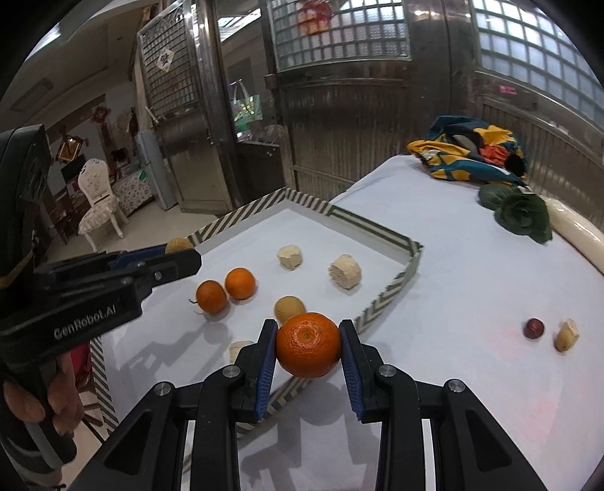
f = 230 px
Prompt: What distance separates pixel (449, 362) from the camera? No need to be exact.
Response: 16 cm or so.

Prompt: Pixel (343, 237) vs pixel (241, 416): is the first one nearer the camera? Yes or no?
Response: no

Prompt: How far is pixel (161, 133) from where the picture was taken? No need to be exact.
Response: That's 161 cm.

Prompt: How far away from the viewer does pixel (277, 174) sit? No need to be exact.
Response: It's roughly 144 cm from the lens.

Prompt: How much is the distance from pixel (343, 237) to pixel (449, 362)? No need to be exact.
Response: That's roughly 19 cm.

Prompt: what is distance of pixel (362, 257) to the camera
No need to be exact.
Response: The depth is 26 cm.

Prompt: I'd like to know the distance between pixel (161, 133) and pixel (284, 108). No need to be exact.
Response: Straight line: 152 cm.

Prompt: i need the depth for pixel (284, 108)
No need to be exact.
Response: I'd estimate 91 cm.

